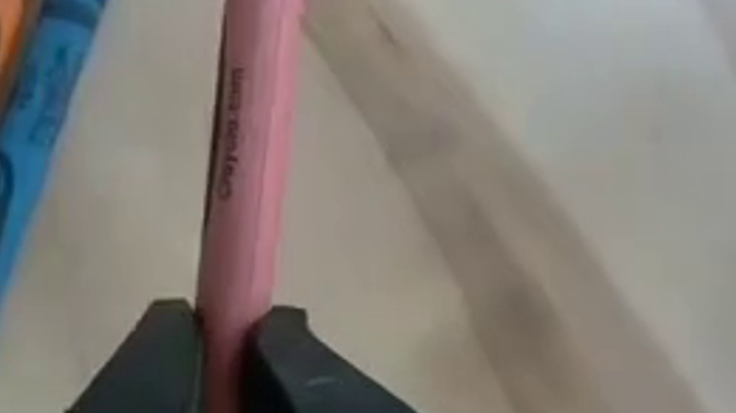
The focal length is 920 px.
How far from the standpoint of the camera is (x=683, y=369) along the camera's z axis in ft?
0.52

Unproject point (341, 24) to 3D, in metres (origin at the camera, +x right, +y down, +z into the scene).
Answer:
(-0.004, -0.027, 0.138)

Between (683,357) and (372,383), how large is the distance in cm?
8.7

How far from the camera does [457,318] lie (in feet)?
0.48

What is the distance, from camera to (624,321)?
155mm

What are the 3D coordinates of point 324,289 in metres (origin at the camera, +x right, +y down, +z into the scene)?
(-0.007, 0.012, 0.141)

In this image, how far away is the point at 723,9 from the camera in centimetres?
15.6

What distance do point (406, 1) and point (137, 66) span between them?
4.1 centimetres

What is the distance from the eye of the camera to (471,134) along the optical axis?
0.15 m

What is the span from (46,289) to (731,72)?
0.11 meters

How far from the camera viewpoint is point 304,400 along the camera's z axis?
0.08 meters

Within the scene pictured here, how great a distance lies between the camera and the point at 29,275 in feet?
0.42

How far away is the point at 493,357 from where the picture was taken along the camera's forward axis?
0.15 m

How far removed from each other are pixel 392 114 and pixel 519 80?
0.067 feet

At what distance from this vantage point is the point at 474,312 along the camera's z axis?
0.15 m

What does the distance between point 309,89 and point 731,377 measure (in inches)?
3.21

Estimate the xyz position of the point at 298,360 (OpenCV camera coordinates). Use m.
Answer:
(-0.007, 0.015, 0.090)
